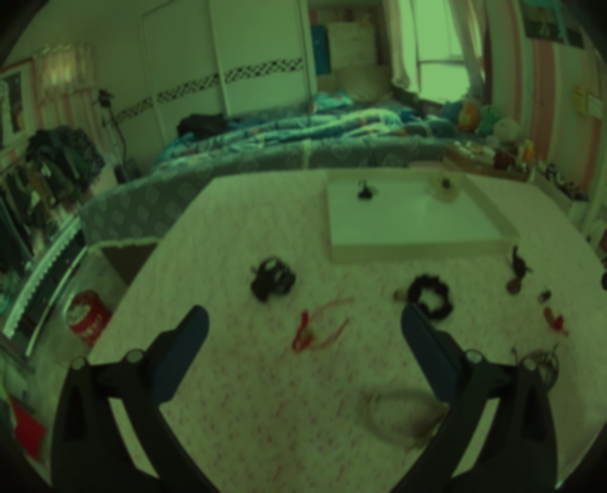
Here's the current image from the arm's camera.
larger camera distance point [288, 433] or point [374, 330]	point [374, 330]
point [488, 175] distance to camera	22 in
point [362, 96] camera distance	82 in
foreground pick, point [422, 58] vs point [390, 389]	point [390, 389]
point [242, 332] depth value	10 in
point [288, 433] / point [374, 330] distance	5 in
